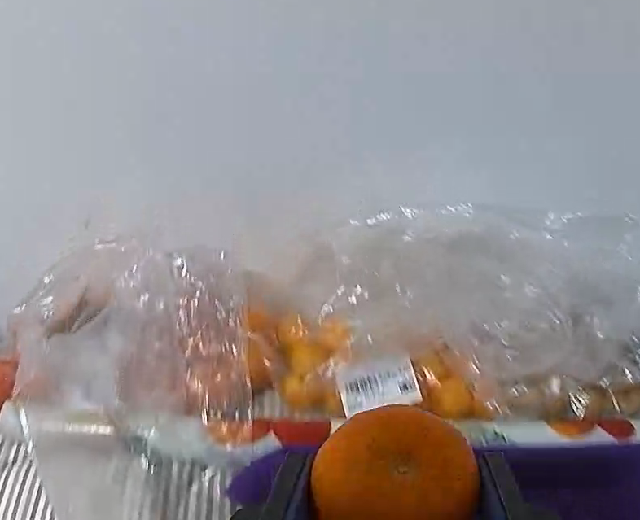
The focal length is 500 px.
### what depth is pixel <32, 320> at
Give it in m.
0.303 meters from the camera.

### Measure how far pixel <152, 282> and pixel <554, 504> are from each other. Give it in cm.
Estimated: 32.2 centimeters.

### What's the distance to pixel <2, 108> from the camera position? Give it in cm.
Pixel <2, 108> sits about 33.1 centimeters away.

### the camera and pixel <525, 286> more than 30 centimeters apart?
Yes

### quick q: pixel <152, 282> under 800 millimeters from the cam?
Yes

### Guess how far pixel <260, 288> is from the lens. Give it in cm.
About 39.8 centimeters from the camera.

